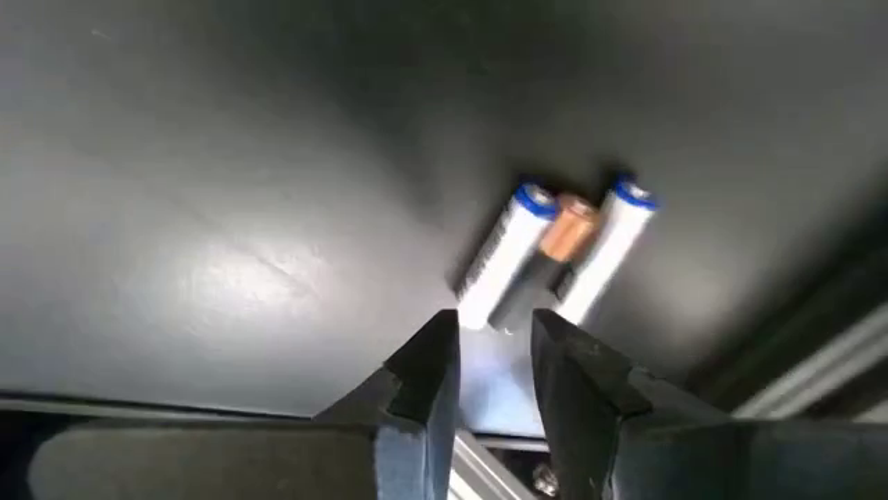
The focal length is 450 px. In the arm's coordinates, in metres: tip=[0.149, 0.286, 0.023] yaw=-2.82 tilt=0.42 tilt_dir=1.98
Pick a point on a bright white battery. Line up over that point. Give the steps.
Bright white battery: pixel (532, 210)
Where the gripper would land: (487, 305)
Gap right in the picture ≈ 0.008 m
Gap up in the picture ≈ 0.029 m
Picture right, in the arm's axes = (cos(yaw), sin(yaw)) = (cos(-2.82), sin(-2.82)) = (-0.949, -0.316)
Picture up, in the arm's axes = (-sin(yaw), cos(yaw)) = (0.316, -0.949)
Move = gap right × picture right + gap up × picture up = 0.008 × (-0.949, -0.316) + 0.029 × (0.316, -0.949) = (0.002, -0.030) m
New position = tip + move = (0.149, 0.286) + (0.002, -0.030) = (0.151, 0.256) m
Length of the move = √(0.002² + (-0.030)²) = 0.030 m
Lined up before moving (within 0.02 m)? 0.030 ≥ 0.02, so no
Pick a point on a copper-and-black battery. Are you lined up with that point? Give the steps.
Copper-and-black battery: pixel (572, 229)
Where the gripper would land: (487, 305)
Gap right in the picture ≈ 0.018 m
Gap up in the picture ≈ 0.023 m
Picture right, in the arm's axes = (cos(yaw), sin(yaw)) = (cos(-2.82), sin(-2.82)) = (-0.949, -0.316)
Picture up, in the arm's axes = (-sin(yaw), cos(yaw)) = (0.316, -0.949)
Move = gap right × picture right + gap up × picture up = 0.018 × (-0.949, -0.316) + 0.023 × (0.316, -0.949) = (-0.010, -0.028) m
New position = tip + move = (0.149, 0.286) + (-0.010, -0.028) = (0.139, 0.258) m
Length of the move = √((-0.010)² + (-0.028)²) = 0.030 m
Lined up (within 0.02 m)? 0.030 ≥ 0.02, so no
